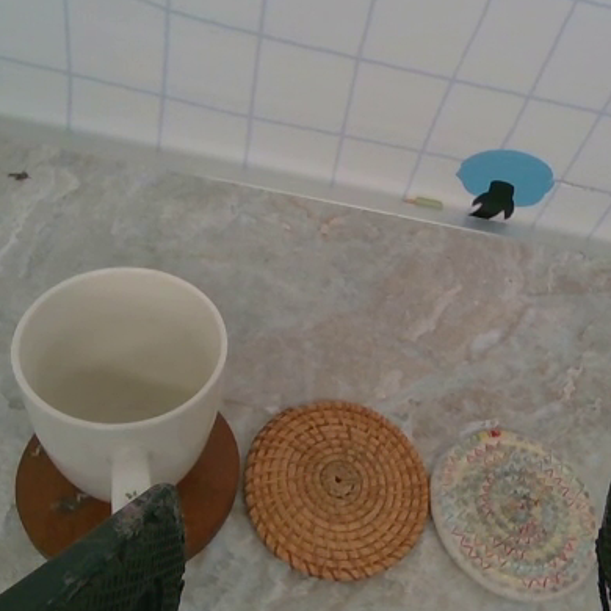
Q: Say the brown coaster @ x=60, y=514 is blown leftward. Does it drift toward the middle or the edge of the image?
A: The edge
Q: If someone accidentally deleted half the image and the white cup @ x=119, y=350 survived, which half went, left or right?
A: Right
Q: Which way, right or left, should the robot turn its wrist to bring the white cup to the middle of the picture?
A: Left
